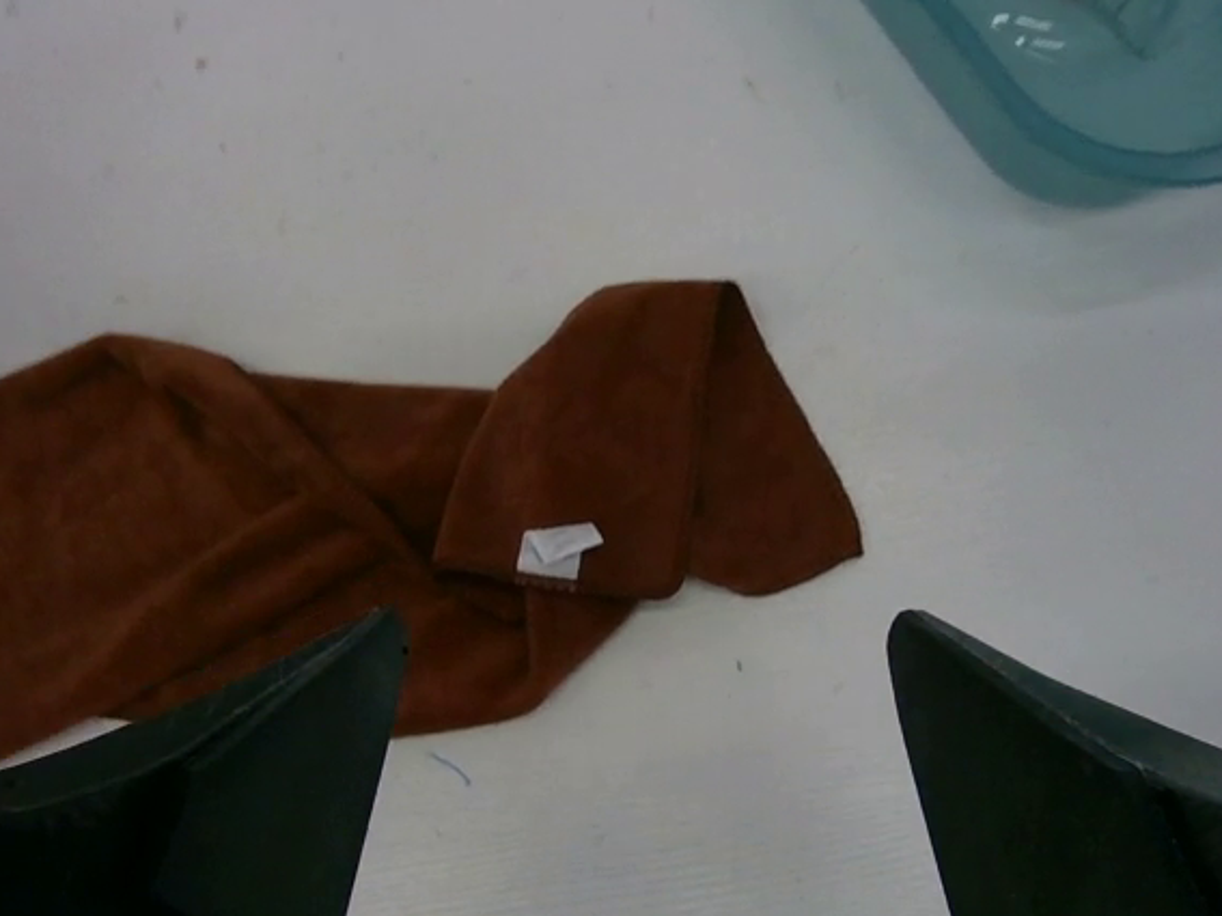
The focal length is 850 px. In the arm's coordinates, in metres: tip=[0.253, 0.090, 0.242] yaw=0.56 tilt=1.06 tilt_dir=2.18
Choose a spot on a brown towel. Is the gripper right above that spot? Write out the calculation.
Brown towel: at (169, 516)
Going straight down, the gripper lands at: (697, 662)
Gap right in the image ~ -0.243 m
Gap up in the image ~ 0.066 m
Image right, in the arm's axes = (cos(yaw), sin(yaw)) = (cos(0.56), sin(0.56)) = (0.847, 0.531)
Image up, in the arm's axes = (-sin(yaw), cos(yaw)) = (-0.531, 0.847)
Move = gap right * image right + gap up * image up = -0.243 * (0.847, 0.531) + 0.066 * (-0.531, 0.847) = (-0.241, -0.073) m
Target = tip + move = (0.253, 0.090) + (-0.241, -0.073) = (0.012, 0.017) m
Distance to move = sqrt((-0.241)**2 + (-0.073)**2) = 0.252 m
Lined up (within 0.02 m)? 0.252 >= 0.02, so no
